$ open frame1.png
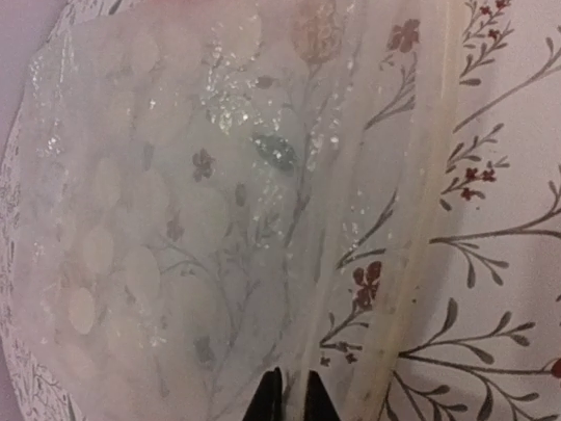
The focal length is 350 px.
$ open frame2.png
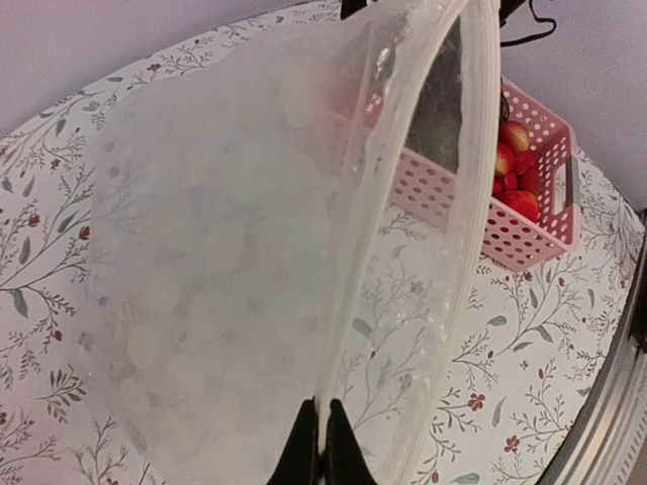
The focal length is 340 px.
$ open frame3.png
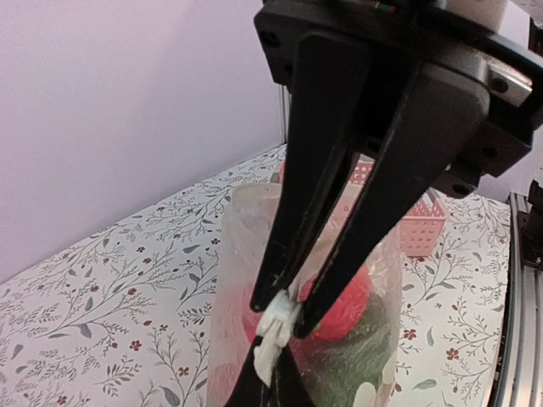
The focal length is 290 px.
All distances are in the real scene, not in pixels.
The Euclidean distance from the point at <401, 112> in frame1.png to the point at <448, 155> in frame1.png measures 0.8 in.
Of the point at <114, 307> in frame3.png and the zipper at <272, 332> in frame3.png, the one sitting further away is the point at <114, 307> in frame3.png.
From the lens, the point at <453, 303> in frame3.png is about 13.2 in away.
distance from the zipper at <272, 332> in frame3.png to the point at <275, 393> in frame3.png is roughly 0.7 in
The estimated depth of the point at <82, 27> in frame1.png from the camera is 11.7 in.
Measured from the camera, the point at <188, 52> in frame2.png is 16.3 in away.
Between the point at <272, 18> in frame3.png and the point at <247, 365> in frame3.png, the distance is 4.0 in.
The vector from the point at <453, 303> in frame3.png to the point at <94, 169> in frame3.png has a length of 26.9 in.
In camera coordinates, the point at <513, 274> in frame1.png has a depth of 3.4 in.
